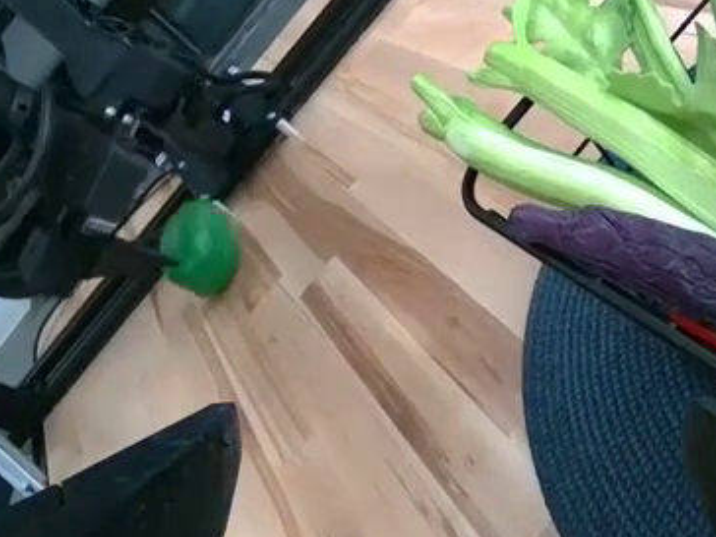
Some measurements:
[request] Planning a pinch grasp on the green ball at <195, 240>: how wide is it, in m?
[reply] ~0.070 metres.
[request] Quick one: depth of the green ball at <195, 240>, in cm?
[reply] ~54.4 centimetres.
